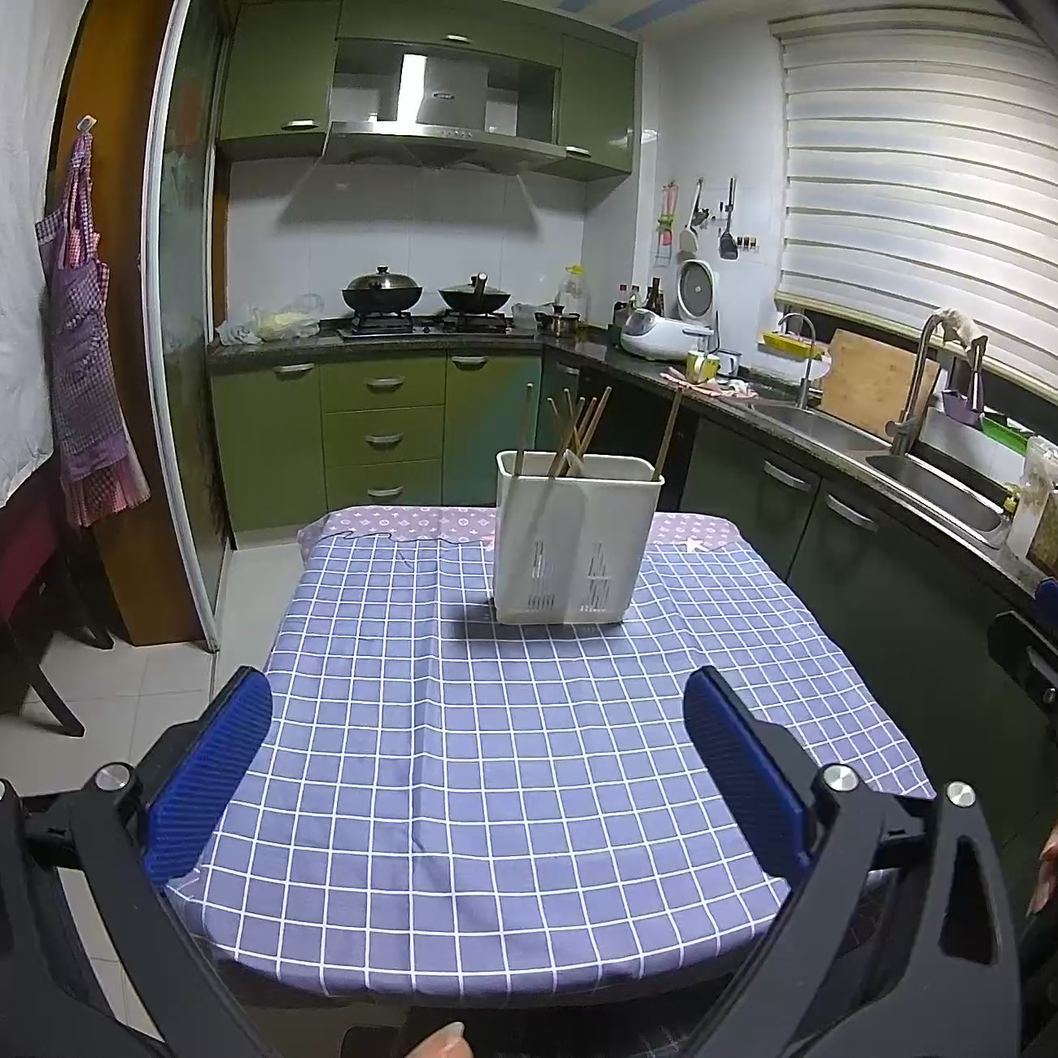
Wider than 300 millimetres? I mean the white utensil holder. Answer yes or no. No.
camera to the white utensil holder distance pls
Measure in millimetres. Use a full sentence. The distance from the camera to the white utensil holder is 441 millimetres.
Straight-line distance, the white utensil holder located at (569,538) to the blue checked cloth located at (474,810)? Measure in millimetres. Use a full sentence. Measured point to point, the white utensil holder located at (569,538) and the blue checked cloth located at (474,810) are 244 millimetres apart.
